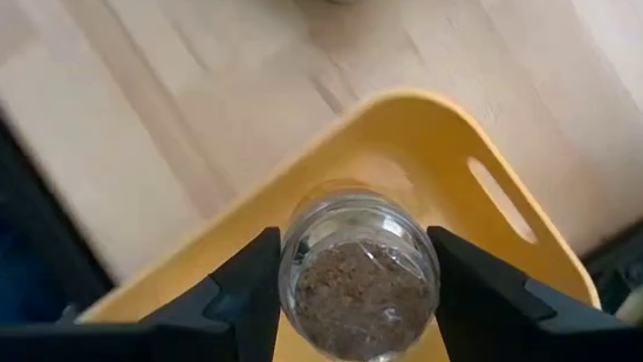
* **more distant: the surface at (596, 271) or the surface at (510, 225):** the surface at (596, 271)
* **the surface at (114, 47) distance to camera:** 9.2 inches
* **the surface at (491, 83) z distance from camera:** 9.1 inches
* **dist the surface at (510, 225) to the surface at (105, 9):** 10.2 inches
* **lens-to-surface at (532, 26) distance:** 9.0 inches
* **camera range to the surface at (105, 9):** 9.1 inches
